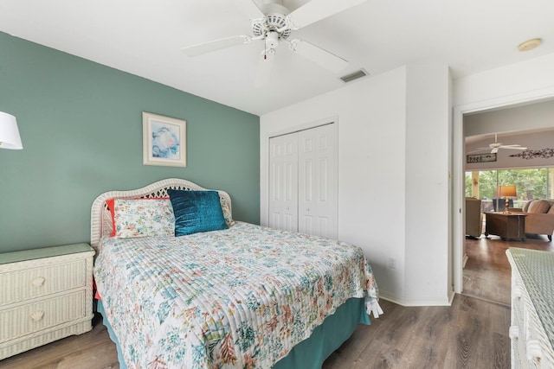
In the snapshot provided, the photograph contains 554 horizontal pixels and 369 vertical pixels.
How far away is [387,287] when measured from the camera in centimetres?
255

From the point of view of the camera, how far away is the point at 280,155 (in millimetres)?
3775

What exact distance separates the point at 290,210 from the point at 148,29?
270cm

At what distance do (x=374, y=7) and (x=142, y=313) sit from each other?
2317mm

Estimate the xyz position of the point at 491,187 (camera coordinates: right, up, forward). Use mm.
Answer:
(6421, -104, 7035)

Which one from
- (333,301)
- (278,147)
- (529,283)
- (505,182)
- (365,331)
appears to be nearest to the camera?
(529,283)

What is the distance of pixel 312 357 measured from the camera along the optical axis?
142cm

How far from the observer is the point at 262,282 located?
1.22 m

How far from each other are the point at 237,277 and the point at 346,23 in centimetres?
197

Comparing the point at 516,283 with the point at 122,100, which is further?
the point at 122,100

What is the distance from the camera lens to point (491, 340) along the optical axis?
1835 mm

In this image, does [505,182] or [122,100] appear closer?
[122,100]

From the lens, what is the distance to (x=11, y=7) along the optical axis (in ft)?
5.45

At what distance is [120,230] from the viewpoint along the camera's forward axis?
7.00 ft

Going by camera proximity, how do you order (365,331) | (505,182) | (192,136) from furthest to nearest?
(505,182)
(192,136)
(365,331)

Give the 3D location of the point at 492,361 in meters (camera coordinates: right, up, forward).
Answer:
(1.49, -1.23, 1.62)

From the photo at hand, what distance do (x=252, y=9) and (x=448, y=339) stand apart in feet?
9.01

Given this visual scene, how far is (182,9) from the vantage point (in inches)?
65.8

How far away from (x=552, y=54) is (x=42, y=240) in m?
4.88

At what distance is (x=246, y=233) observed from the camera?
7.74 ft

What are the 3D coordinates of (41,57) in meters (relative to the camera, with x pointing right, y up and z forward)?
(-2.10, 1.13, 2.09)

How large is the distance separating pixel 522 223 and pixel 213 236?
667cm

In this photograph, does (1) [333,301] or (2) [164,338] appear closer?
(2) [164,338]
